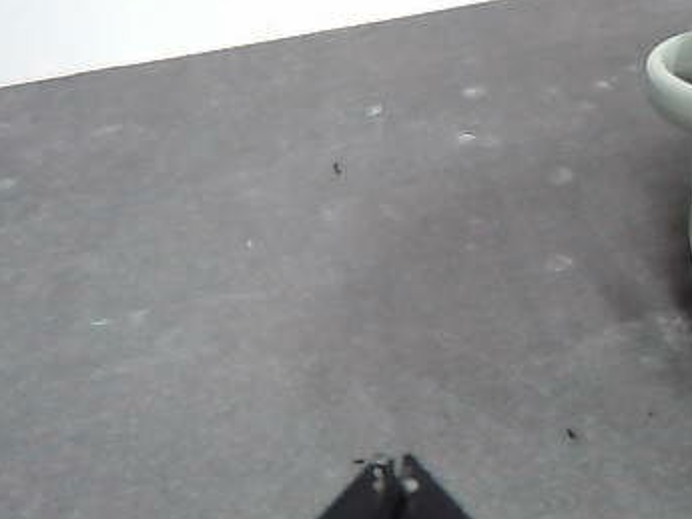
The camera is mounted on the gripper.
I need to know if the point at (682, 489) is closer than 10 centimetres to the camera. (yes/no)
No.
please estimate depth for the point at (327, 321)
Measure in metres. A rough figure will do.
The point at (327, 321) sits about 0.39 metres away.
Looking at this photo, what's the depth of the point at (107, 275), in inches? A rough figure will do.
18 inches, roughly.
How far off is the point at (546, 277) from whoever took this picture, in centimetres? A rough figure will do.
About 38 centimetres.
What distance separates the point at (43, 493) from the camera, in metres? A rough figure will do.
The camera is 0.32 metres from the point at (43, 493).
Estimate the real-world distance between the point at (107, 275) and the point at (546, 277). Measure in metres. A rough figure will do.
Looks like 0.22 metres.
